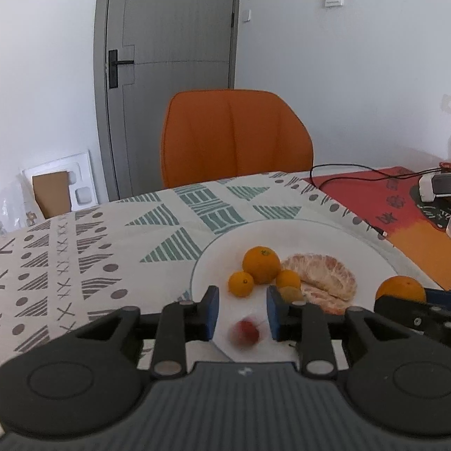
Prompt: Should I advise someone starting from the yellow-brown round fruit located at (261, 262) to search to the left in the image for the large orange located at (404, 287)? Return JSON.
Response: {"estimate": "no"}

Prompt: If someone who confuses left with right were asked to point at the object on the left here, which would they point at, the large orange located at (404, 287) or the yellow-brown round fruit located at (261, 262)? Return JSON.
Response: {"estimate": "the large orange"}

Prompt: Towing the large orange located at (404, 287) and the yellow-brown round fruit located at (261, 262) away from the lens together, is the yellow-brown round fruit located at (261, 262) the trailing one? Return JSON.
Response: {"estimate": "no"}

